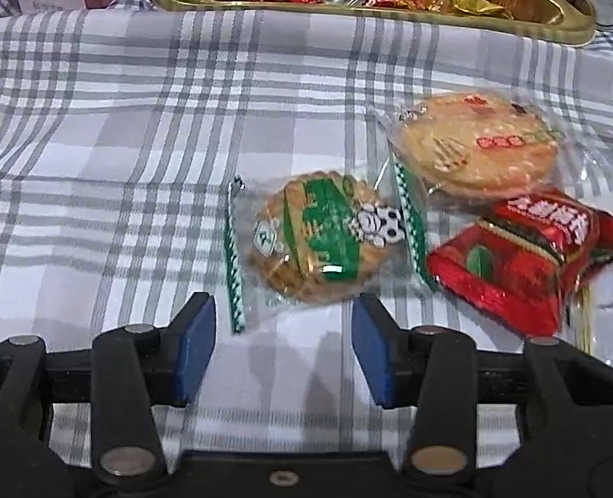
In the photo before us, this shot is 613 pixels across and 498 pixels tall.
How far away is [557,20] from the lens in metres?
0.292

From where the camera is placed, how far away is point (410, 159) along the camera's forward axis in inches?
8.82

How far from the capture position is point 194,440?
0.574 feet

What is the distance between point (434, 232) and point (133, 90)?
6.72 inches

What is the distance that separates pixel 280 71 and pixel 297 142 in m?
0.048

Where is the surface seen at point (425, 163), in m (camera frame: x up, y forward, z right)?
(0.035, 0.218, 0.051)

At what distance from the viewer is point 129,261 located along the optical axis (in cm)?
21.0

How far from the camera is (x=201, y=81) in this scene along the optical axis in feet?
0.873

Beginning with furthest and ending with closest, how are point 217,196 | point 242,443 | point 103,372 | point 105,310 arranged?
point 217,196 → point 105,310 → point 242,443 → point 103,372

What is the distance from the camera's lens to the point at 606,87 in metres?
0.284

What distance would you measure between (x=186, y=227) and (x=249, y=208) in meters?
0.029

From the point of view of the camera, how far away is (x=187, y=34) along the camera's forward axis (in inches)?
10.20

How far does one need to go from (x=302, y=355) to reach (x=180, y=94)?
0.498 feet

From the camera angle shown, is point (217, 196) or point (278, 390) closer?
point (278, 390)

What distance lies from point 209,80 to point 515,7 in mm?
206

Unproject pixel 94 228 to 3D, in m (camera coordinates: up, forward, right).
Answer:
(0.007, 0.217, -0.092)

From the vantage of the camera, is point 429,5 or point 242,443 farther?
point 429,5

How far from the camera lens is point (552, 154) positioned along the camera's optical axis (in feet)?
0.702

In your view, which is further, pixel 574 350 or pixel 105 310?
pixel 105 310

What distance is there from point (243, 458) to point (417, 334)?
55mm

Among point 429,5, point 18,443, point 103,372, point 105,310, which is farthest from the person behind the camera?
point 429,5

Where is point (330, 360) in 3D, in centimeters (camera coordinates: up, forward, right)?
(-4.2, 19.7, 0.9)

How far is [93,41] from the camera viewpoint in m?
0.252
